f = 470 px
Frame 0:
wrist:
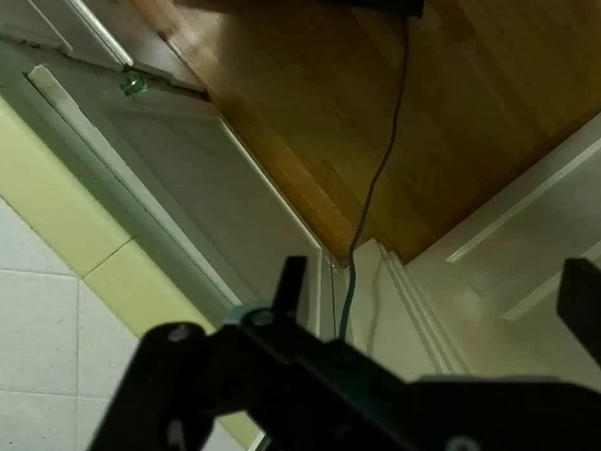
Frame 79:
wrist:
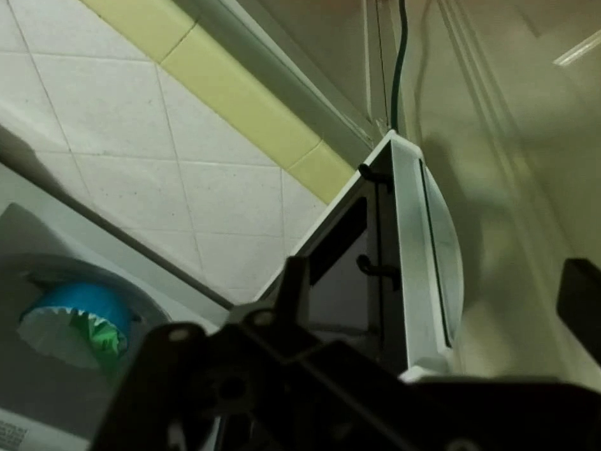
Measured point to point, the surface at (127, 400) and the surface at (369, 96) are 646 millimetres apart.
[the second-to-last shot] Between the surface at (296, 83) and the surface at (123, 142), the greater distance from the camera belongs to the surface at (296, 83).
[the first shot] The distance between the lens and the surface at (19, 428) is 434 millimetres.
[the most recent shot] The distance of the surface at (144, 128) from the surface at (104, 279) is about 201 millimetres.
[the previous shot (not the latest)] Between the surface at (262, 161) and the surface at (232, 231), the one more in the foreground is the surface at (232, 231).
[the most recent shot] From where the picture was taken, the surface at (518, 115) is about 712 millimetres away.
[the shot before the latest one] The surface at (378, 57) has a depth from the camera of 1155 millimetres.
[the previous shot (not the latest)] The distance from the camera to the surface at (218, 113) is 1194 millimetres.
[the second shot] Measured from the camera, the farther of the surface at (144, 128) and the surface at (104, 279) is the surface at (104, 279).
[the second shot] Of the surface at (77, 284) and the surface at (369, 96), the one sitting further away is the surface at (369, 96).
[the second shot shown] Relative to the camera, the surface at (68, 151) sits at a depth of 507 millimetres.
